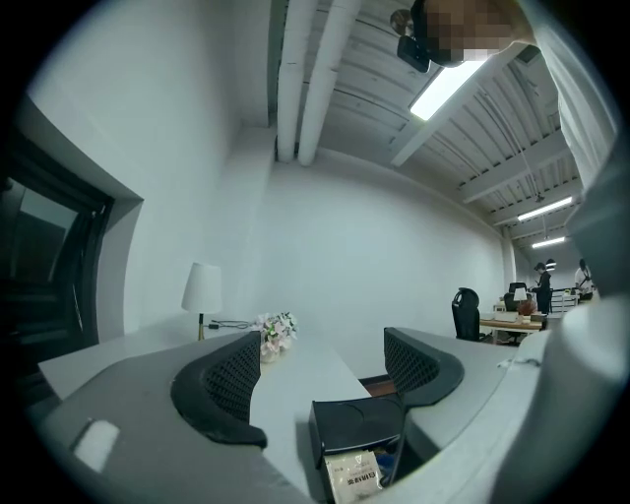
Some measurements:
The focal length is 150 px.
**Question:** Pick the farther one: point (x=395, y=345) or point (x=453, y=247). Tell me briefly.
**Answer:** Given point (x=395, y=345) and point (x=453, y=247), the farther one from the lens is point (x=453, y=247).

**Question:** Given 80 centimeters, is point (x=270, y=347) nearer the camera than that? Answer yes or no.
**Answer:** yes

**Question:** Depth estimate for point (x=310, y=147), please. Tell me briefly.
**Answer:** The distance from the camera to point (x=310, y=147) is 127.1 centimeters.

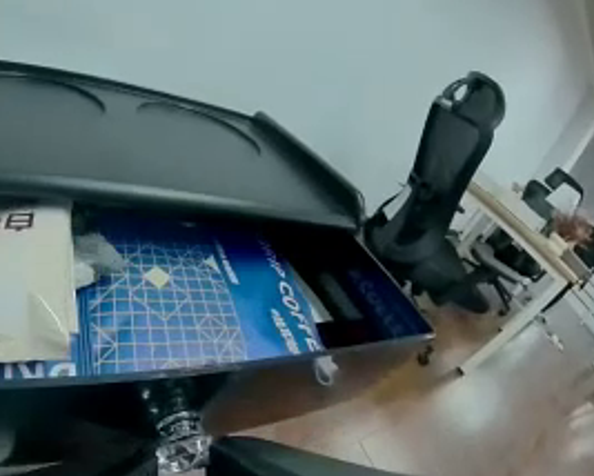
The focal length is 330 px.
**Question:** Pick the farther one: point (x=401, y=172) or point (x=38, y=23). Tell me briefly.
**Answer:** Given point (x=401, y=172) and point (x=38, y=23), the farther one from the lens is point (x=401, y=172).

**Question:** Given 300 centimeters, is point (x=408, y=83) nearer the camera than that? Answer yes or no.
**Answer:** yes

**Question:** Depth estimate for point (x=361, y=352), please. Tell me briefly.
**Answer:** The distance from the camera to point (x=361, y=352) is 13.3 centimeters.

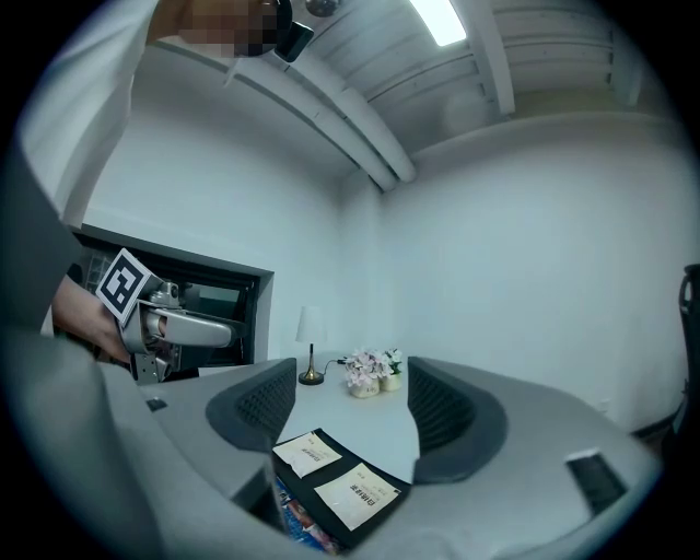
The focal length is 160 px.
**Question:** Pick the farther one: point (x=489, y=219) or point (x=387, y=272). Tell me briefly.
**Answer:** Given point (x=489, y=219) and point (x=387, y=272), the farther one from the lens is point (x=387, y=272).

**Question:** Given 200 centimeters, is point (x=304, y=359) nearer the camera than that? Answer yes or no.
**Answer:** yes

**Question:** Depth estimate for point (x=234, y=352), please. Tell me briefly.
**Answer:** The distance from the camera to point (x=234, y=352) is 119.2 centimeters.

